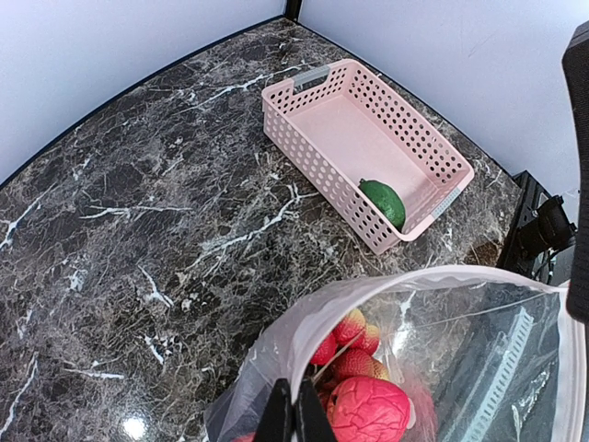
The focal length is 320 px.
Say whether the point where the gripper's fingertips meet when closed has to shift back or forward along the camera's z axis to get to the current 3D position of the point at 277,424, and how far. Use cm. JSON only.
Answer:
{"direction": "back", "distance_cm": 2.6}

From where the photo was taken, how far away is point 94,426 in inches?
10.96

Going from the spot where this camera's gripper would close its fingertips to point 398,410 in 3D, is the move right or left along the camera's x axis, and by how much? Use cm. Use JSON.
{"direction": "right", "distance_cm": 7.9}

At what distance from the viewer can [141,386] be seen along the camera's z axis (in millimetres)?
314

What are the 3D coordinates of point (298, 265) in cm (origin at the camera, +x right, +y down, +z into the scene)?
(1.5, 5.7, 41.3)

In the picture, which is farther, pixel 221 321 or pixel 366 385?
pixel 221 321

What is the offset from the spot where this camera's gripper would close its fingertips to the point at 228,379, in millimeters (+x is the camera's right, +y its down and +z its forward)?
(-71, 131, 244)

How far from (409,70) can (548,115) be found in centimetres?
34.2

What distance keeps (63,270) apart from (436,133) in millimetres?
592

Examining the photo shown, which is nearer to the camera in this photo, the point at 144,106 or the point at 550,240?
the point at 550,240

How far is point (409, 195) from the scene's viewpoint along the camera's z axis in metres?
0.490

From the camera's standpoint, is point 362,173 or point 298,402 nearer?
point 298,402

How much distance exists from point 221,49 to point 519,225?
70.9cm

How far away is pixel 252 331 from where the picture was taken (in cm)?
36.7

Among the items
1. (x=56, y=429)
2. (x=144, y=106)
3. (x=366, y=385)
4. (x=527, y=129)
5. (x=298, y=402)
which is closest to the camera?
(x=298, y=402)

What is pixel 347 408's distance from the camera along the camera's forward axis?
194 millimetres

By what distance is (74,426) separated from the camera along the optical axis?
0.271 meters

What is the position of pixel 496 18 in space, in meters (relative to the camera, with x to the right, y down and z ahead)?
(0.411, -0.399, 0.434)

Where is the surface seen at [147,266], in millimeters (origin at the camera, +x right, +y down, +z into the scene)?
(-180, 57, 380)

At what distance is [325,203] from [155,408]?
360 millimetres

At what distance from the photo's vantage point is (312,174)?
1.476 feet

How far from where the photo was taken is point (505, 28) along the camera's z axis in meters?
0.433

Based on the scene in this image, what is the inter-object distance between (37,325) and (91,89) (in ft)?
1.324

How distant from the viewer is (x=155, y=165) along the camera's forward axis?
0.445m

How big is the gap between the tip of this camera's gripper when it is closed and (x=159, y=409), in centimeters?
31.1

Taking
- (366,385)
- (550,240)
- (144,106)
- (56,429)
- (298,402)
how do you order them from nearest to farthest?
(298,402), (366,385), (56,429), (550,240), (144,106)

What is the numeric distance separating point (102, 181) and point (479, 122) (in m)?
0.770
